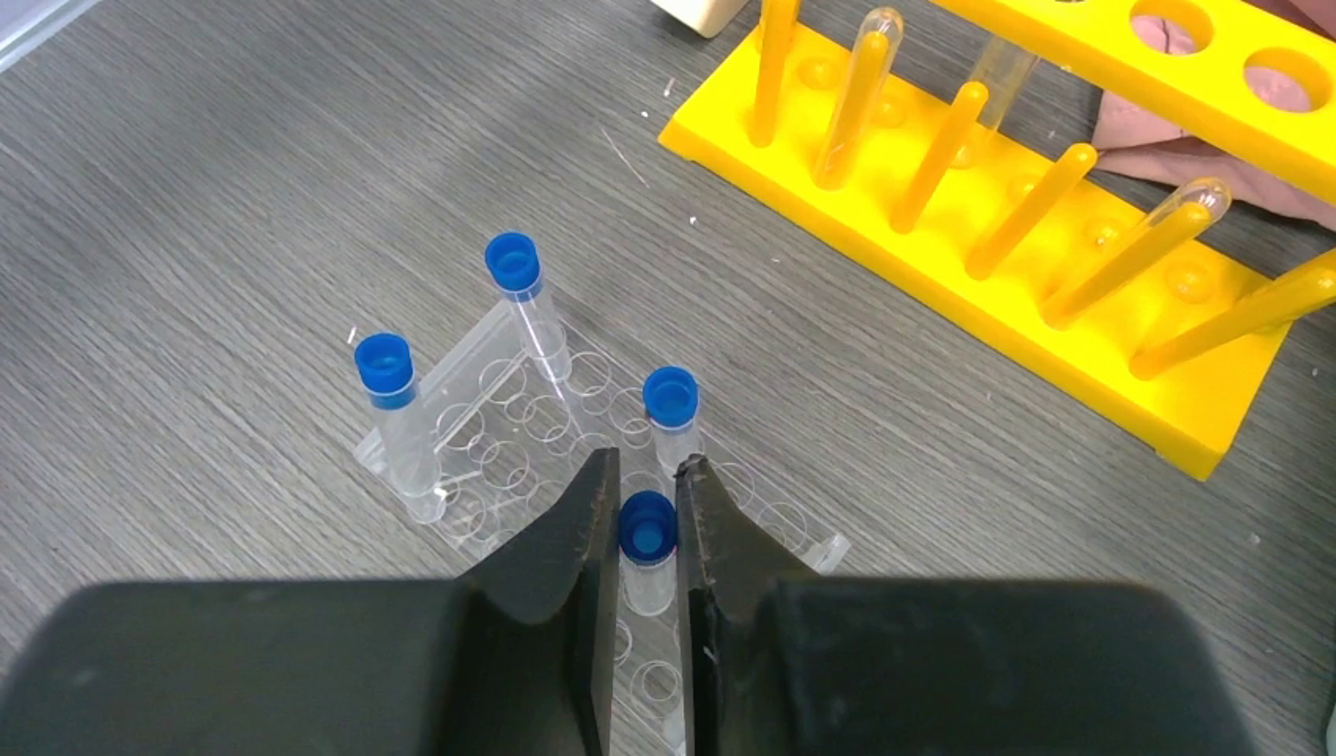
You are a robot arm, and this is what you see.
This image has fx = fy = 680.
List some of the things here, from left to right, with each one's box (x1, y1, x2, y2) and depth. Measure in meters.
- glass test tube: [485, 232, 572, 381], 0.166 m
- glass test tube: [643, 365, 704, 477], 0.154 m
- yellow test tube rack: [659, 0, 1336, 479], 0.214 m
- glass test tube: [813, 8, 903, 189], 0.192 m
- glass test tube: [955, 36, 1038, 167], 0.212 m
- glass test tube: [1041, 178, 1232, 329], 0.173 m
- pink cloth: [1092, 0, 1336, 230], 0.262 m

